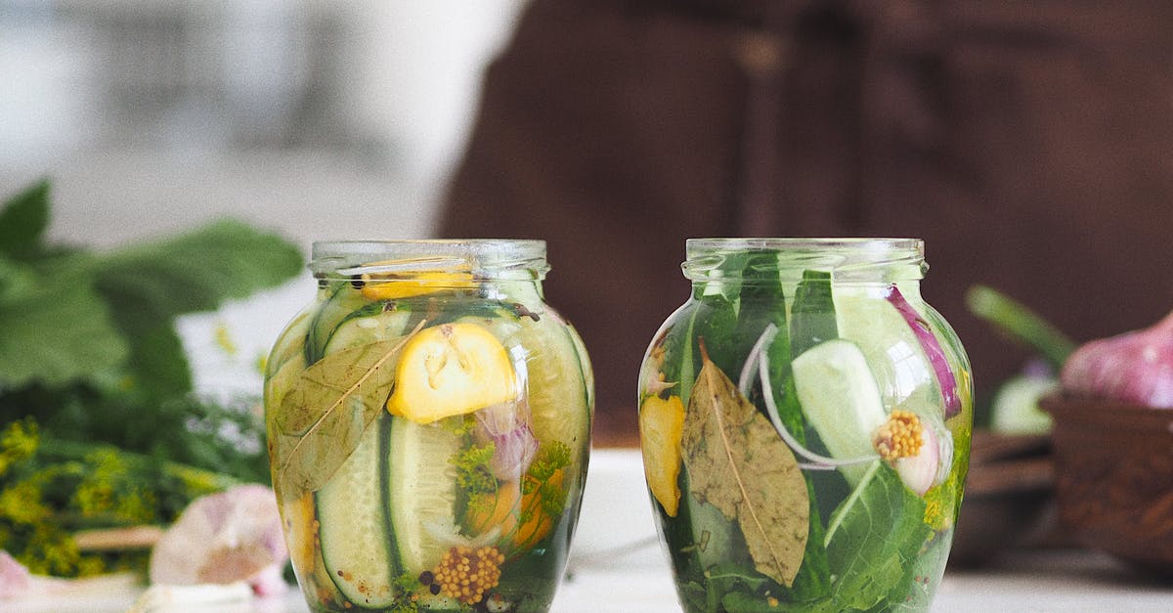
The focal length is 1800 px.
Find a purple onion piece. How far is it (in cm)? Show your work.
Pixel: (929, 350)
Edge pixels: (895, 285), (960, 412)
Span in pixels = sqrt((960 - 895)**2 + (412 - 285)**2) = 143 px
Physical span ~ 4.5 cm
Depth = focal length * physical span / span in pixels = 1800 * 4.5 / 143 = 56.6 cm
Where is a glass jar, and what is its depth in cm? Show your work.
Pixel: (804, 425)
Edge pixels: (802, 239), (808, 608)
Span in pixels = sqrt((808 - 802)**2 + (608 - 239)**2) = 369 px
Physical span ~ 11.6 cm
Depth = focal length * physical span / span in pixels = 1800 * 11.6 / 369 = 56.6 cm
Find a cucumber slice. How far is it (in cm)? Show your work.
Pixel: (358, 527)
Edge pixels: (363, 605), (368, 429)
Span in pixels = sqrt((368 - 363)**2 + (605 - 429)**2) = 176 px
Physical span ~ 5.7 cm
Depth = focal length * physical span / span in pixels = 1800 * 5.7 / 176 = 58.3 cm
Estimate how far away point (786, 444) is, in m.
0.556
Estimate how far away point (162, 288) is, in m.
0.837
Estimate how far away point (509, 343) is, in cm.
59.0
